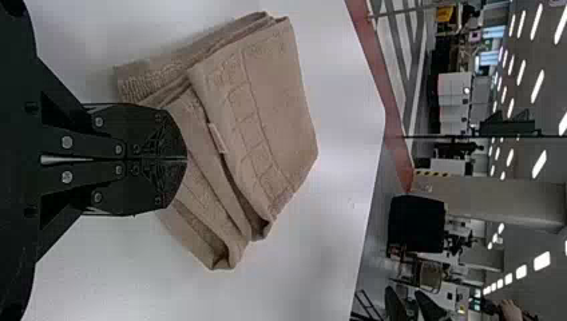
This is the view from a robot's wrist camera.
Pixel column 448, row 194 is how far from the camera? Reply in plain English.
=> That's 4.89 meters.
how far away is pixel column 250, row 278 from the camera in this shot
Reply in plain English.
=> It's 0.34 meters away.
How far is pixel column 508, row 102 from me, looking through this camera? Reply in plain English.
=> Somewhere near 6.22 meters.
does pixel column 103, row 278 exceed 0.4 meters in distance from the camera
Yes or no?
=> No.
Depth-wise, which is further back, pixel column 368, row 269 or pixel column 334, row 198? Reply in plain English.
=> It's pixel column 368, row 269.
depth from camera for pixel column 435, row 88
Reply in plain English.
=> Its depth is about 7.16 meters.
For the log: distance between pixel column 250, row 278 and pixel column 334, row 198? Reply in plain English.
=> Best guess: 0.27 meters.
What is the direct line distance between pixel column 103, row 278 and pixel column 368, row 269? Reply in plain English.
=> It comes to 3.88 meters.
